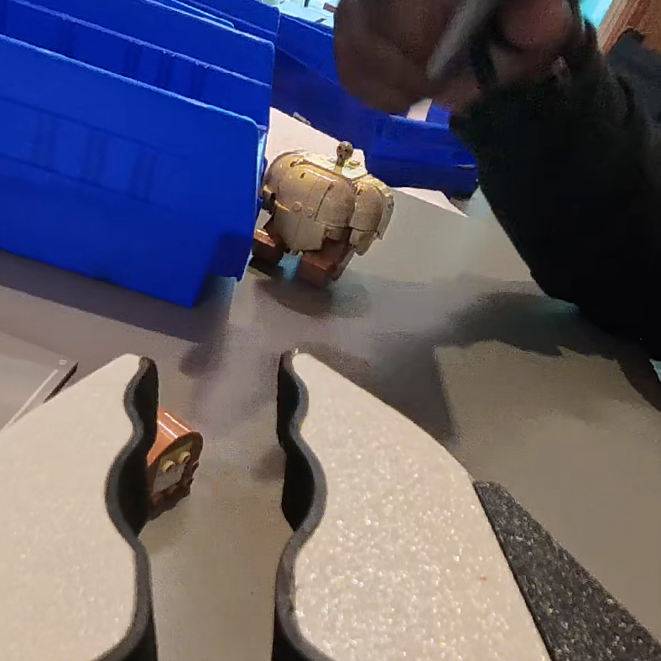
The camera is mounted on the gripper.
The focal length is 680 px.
Are the camera and the point at <376, 223> separated by more than 70cm? -> no
Distance from the point at <403, 152> to the point at <376, 223>, in centimeters? Reply in plain English. -> 44.6cm
How distant is the point at <93, 390> from the point at <657, 433>, in centimeters? Reply in plain English. -> Around 39.9cm, point to point.
Less than 70cm from the camera: is that where the point at <587, 561> is? -> yes
